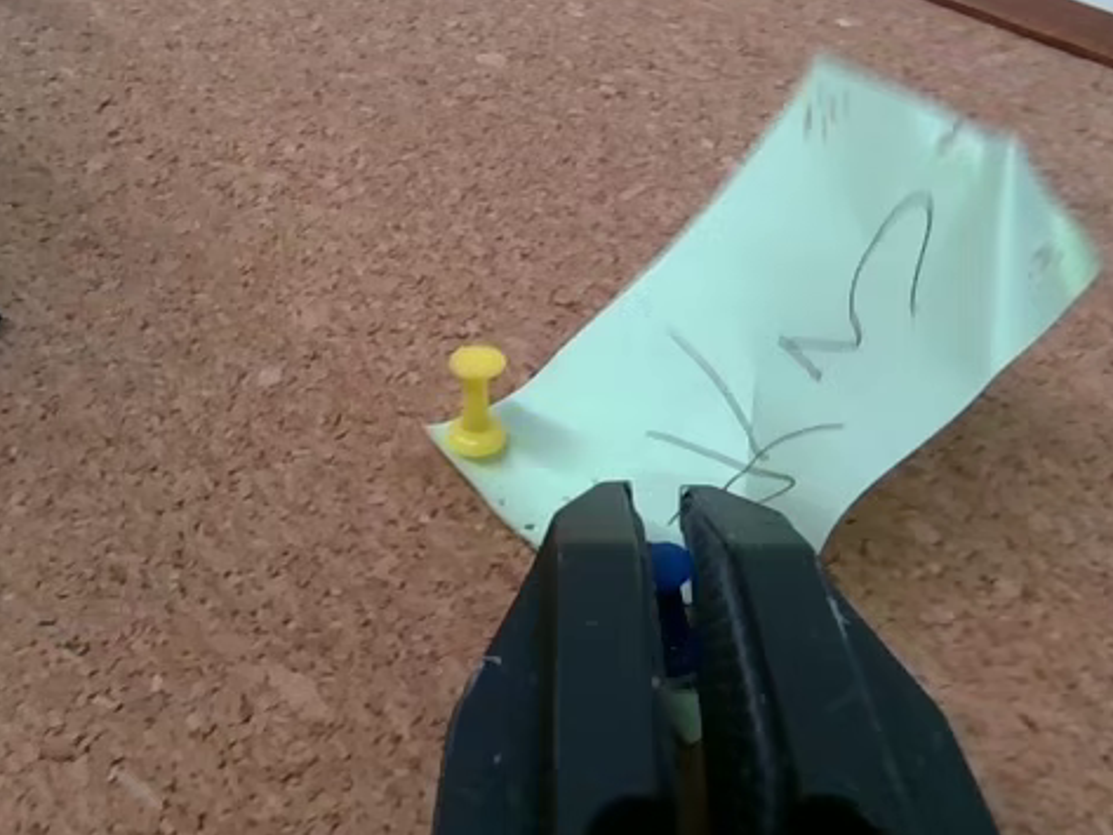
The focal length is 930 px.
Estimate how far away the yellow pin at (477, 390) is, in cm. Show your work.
Actual size ≈ 1.4 cm
Endpoints: (477, 346), (477, 459)
Size in pixels = 459 - 346 = 113 px
Distance from the camera = focal length · actual size / size in pixels = 930 · 1.4 / 113 = 11.5 cm
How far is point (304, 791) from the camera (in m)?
0.091
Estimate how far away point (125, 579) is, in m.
0.105
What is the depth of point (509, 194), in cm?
15.1
